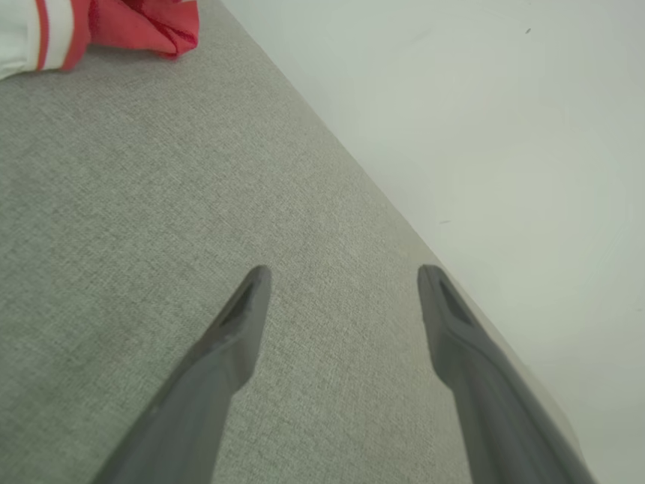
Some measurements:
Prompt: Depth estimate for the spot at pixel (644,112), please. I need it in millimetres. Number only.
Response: 518

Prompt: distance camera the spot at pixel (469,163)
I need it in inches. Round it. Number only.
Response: 24

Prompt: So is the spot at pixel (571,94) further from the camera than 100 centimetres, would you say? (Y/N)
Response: N

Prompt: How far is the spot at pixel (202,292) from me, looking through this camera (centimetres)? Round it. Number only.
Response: 18

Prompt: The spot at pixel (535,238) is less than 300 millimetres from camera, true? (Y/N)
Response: N

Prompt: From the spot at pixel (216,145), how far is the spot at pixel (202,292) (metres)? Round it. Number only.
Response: 0.10

